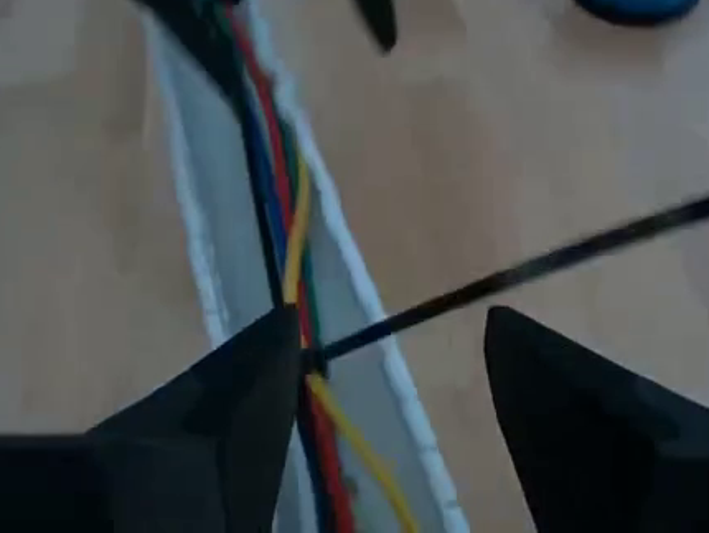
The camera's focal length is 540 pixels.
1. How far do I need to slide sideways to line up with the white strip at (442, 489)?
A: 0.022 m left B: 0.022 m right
B: 0.022 m right
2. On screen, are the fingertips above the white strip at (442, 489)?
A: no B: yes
B: yes
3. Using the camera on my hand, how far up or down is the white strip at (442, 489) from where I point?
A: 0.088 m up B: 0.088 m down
B: 0.088 m down
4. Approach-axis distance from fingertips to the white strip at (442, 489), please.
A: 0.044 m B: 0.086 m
A: 0.044 m
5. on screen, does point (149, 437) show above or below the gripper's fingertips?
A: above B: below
B: below
